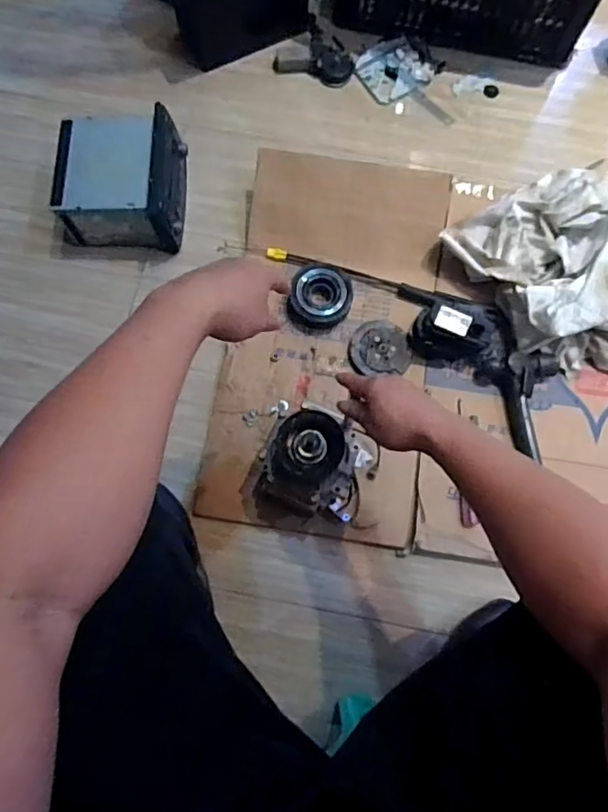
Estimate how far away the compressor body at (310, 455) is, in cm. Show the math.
Endpoints: (266, 415), (379, 458)
Physical span ≈ 16.7 cm
Apparent span = √((379 - 266)² + (458 - 415)²) = 121 px
Focal length ≈ 550 px
Depth = focal length · physical span / apparent span = 550 · 16.7 / 121 = 75.9 cm
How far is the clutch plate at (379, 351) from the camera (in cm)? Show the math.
Endpoints: (347, 351), (411, 351)
Physical span ≈ 10.6 cm
Apparent span = 411 - 347 = 64 px
Depth = focal length · physical span / apparent span = 550 · 10.6 / 64 = 91.1 cm
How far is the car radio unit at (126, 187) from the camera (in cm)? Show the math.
Endpoints: (160, 102), (161, 251)
Physical span ≈ 25.0 cm
Apparent span = √((161 - 160)² + (251 - 102)²) = 149 px
Depth = focal length · physical span / apparent span = 550 · 25.0 / 149 = 92.3 cm
